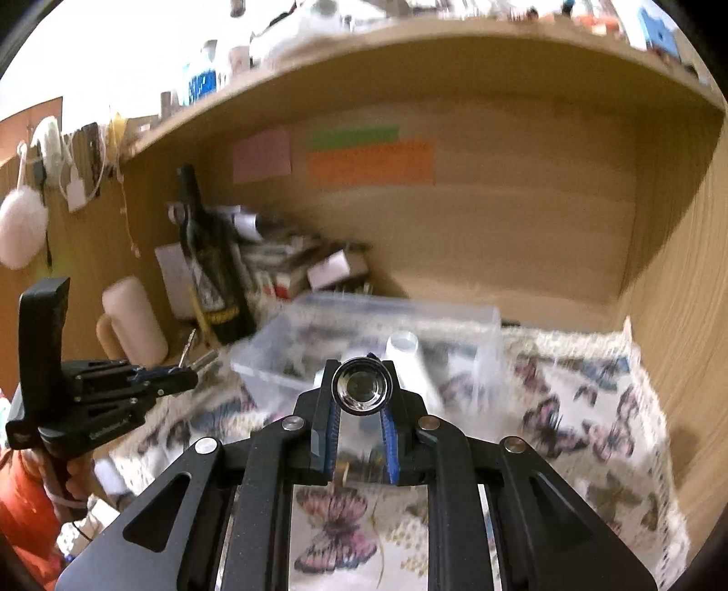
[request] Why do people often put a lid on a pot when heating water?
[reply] To make it boil faster
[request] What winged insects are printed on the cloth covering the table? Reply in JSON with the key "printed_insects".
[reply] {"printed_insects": "butterflies"}
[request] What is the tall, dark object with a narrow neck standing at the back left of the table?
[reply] It is a dark glass bottle, like a wine bottle.
[request] How far do you reckon the cream mug at x=132, y=323 is from the spot at x=362, y=387? Report lengths in mm. Digits only.
[reply] 445
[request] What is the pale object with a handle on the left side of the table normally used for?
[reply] Drinking hot drinks
[request] Estimate the camera's range to the surface at x=129, y=383. Report lengths in mm. Digits only.
[reply] 171
[request] Check whether the distance from the camera to the spot at x=362, y=387 exceeds 200 mm.
[reply] no
